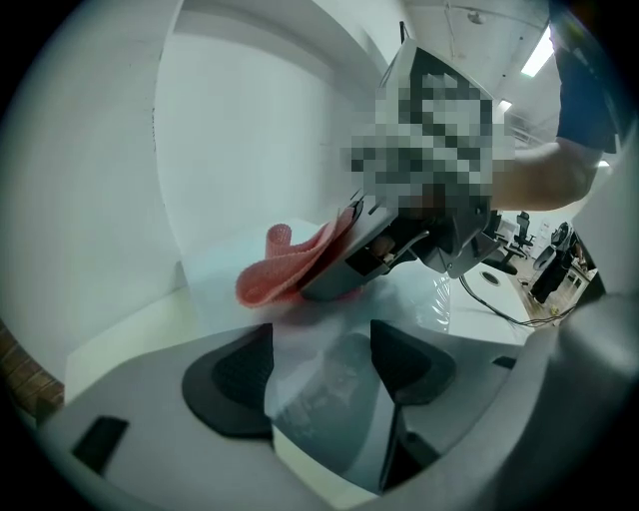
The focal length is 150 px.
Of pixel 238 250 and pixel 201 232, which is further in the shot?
pixel 201 232

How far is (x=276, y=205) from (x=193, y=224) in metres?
0.28

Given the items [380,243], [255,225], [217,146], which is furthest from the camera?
[255,225]

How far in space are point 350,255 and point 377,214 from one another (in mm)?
33

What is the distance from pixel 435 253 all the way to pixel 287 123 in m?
0.58

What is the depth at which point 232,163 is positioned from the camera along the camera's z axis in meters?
0.35

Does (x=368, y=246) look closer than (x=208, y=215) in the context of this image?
Yes

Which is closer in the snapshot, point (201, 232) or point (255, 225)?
point (201, 232)

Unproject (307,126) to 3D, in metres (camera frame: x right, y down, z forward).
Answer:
(-0.048, -0.489, 0.484)

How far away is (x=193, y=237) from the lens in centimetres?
33.9

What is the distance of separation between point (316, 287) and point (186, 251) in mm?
416

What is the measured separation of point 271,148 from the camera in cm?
42.2

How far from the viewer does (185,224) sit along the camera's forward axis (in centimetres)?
31.1

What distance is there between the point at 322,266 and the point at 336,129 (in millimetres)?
788

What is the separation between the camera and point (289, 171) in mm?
513

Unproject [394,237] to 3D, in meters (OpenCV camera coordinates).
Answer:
(0.053, -0.011, 0.100)

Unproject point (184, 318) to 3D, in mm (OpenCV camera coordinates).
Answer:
(-214, 106, 180)

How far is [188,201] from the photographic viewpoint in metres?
0.30

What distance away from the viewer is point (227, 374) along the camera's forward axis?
3.5 cm

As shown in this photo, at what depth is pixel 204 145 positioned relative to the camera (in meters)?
0.27

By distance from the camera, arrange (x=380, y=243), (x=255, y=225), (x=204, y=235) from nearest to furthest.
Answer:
(x=380, y=243), (x=204, y=235), (x=255, y=225)

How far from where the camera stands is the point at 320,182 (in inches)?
26.26

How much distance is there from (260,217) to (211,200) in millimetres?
171
